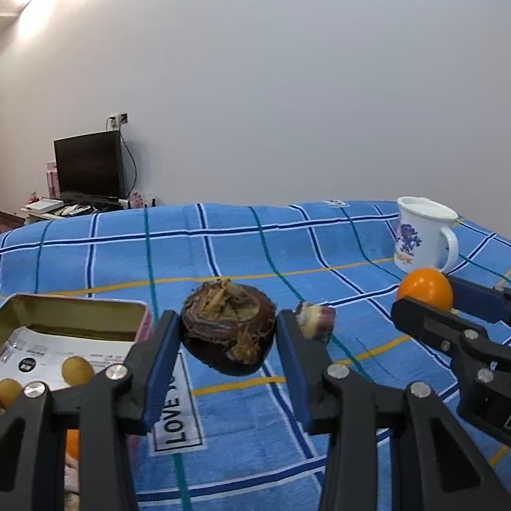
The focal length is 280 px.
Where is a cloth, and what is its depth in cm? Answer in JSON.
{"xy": [229, 447], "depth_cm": 14.5}
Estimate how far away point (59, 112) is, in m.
1.895
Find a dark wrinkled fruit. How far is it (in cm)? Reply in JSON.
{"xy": [226, 319], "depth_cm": 11.0}
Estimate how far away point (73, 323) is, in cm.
22.9
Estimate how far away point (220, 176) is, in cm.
148.4
